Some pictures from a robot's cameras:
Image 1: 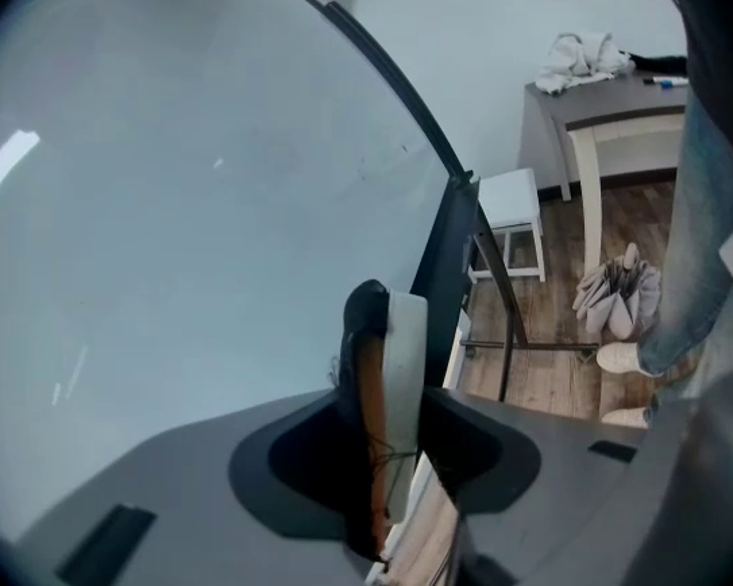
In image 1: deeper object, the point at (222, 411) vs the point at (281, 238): the point at (281, 238)
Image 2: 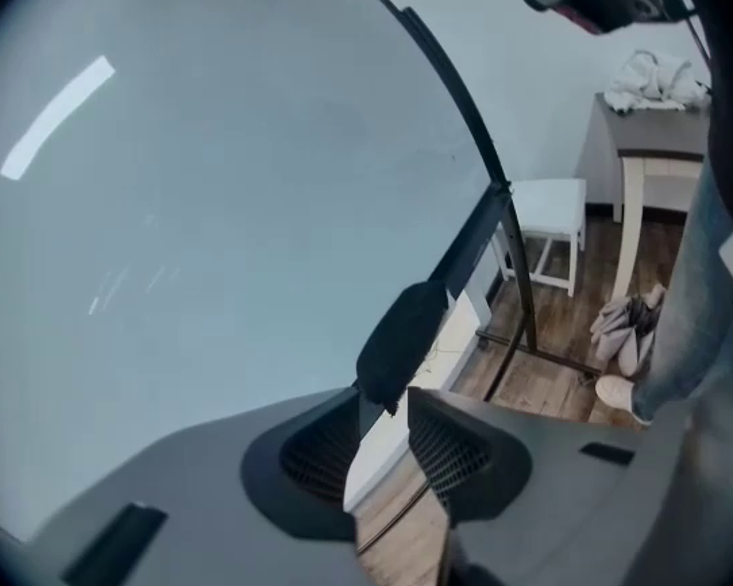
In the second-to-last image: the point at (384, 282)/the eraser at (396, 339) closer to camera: the eraser at (396, 339)
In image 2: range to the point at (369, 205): 187 mm
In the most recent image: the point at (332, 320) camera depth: 190 mm
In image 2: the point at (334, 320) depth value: 191 mm
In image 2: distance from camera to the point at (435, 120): 210 mm
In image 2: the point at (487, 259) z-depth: 981 mm
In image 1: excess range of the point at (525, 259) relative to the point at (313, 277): 826 mm
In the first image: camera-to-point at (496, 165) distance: 1019 mm
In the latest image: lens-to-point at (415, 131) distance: 198 mm
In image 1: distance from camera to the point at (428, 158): 235 mm
